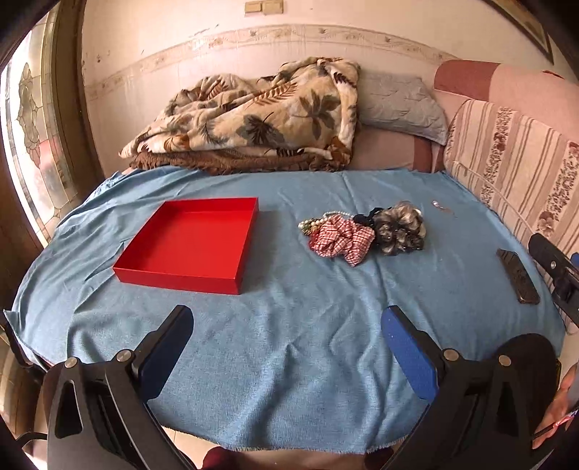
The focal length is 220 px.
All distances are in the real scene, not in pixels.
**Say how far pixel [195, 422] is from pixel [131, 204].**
59.6 cm

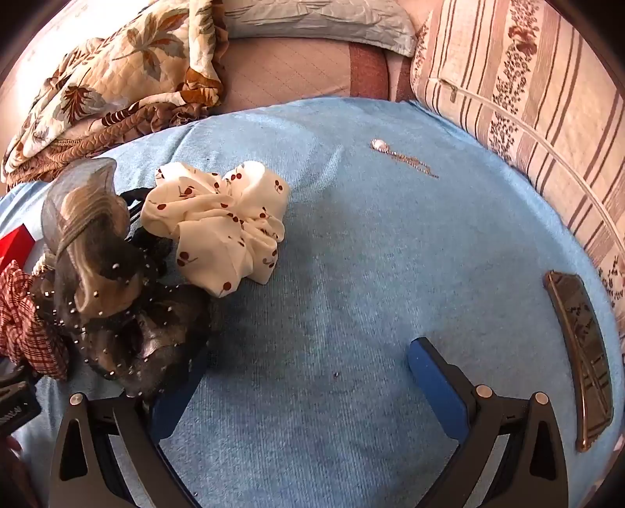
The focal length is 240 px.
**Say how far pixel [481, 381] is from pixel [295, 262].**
12.6 cm

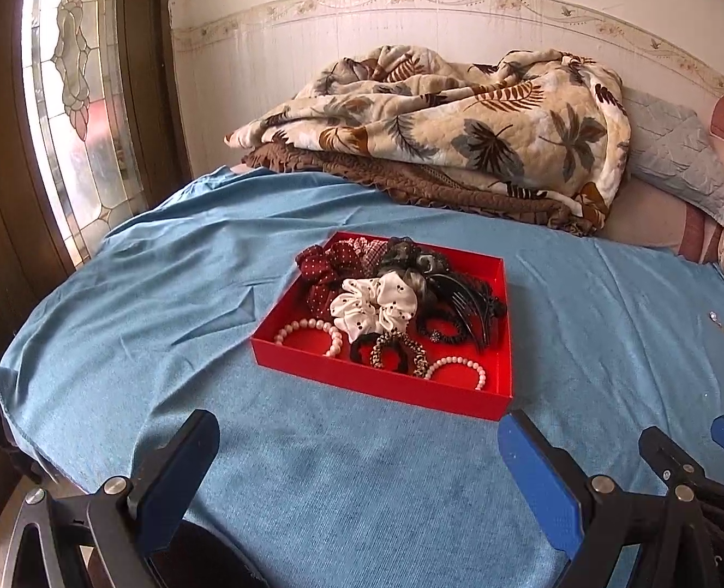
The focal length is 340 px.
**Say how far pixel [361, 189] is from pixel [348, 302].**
40.4 cm

